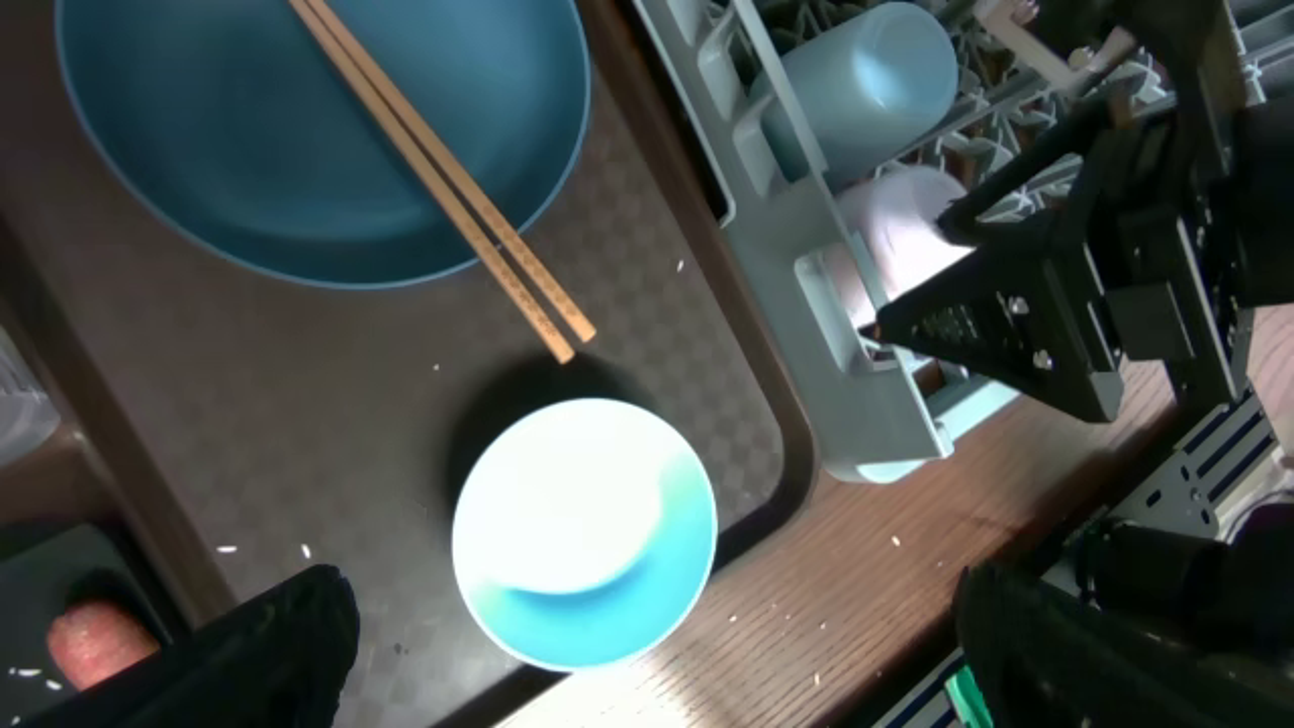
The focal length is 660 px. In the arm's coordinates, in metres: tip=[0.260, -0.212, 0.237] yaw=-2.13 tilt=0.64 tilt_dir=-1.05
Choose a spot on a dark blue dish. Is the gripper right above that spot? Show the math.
Dark blue dish: at (235, 134)
Where the gripper would land: (492, 483)
Offset right in the picture ≈ -0.118 m
Offset up in the picture ≈ 0.158 m
Picture right, in the arm's axes = (cos(yaw), sin(yaw)) = (cos(-2.13), sin(-2.13)) = (-0.531, -0.848)
Picture up, in the arm's axes = (-sin(yaw), cos(yaw)) = (0.848, -0.531)
Move = offset right * picture right + offset up * picture up = -0.118 * (-0.531, -0.848) + 0.158 * (0.848, -0.531) = (0.197, 0.016) m
New position = tip + move = (0.260, -0.212) + (0.197, 0.016) = (0.457, -0.196) m
Distance to move = sqrt(0.197^2 + 0.016^2) = 0.198 m
Lined up (within 0.02 m)? 0.198 >= 0.02, so no
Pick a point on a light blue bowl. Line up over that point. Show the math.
Light blue bowl: at (581, 629)
Where the gripper would land: (492, 483)
Offset right in the picture ≈ 0.045 m
Offset up in the picture ≈ -0.071 m
Picture right, in the arm's axes = (cos(yaw), sin(yaw)) = (cos(-2.13), sin(-2.13)) = (-0.531, -0.848)
Picture up, in the arm's axes = (-sin(yaw), cos(yaw)) = (0.848, -0.531)
Move = offset right * picture right + offset up * picture up = 0.045 * (-0.531, -0.848) + (-0.071) * (0.848, -0.531) = (-0.084, 0.000) m
New position = tip + move = (0.260, -0.212) + (-0.084, 0.000) = (0.176, -0.212) m
Distance to move = sqrt((-0.084)^2 + 0.000^2) = 0.084 m
Lined up before the move (within 0.02 m)? 0.084 >= 0.02, so no
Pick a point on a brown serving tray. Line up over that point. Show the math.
Brown serving tray: at (290, 407)
Where the gripper would land: (492, 483)
Offset right in the picture ≈ -0.089 m
Offset up in the picture ≈ 0.034 m
Picture right, in the arm's axes = (cos(yaw), sin(yaw)) = (cos(-2.13), sin(-2.13)) = (-0.531, -0.848)
Picture up, in the arm's axes = (-sin(yaw), cos(yaw)) = (0.848, -0.531)
Move = offset right * picture right + offset up * picture up = -0.089 * (-0.531, -0.848) + 0.034 * (0.848, -0.531) = (0.076, 0.057) m
New position = tip + move = (0.260, -0.212) + (0.076, 0.057) = (0.336, -0.155) m
Distance to move = sqrt(0.076^2 + 0.057^2) = 0.095 m
Lined up before the move (within 0.02 m)? 0.095 >= 0.02, so no
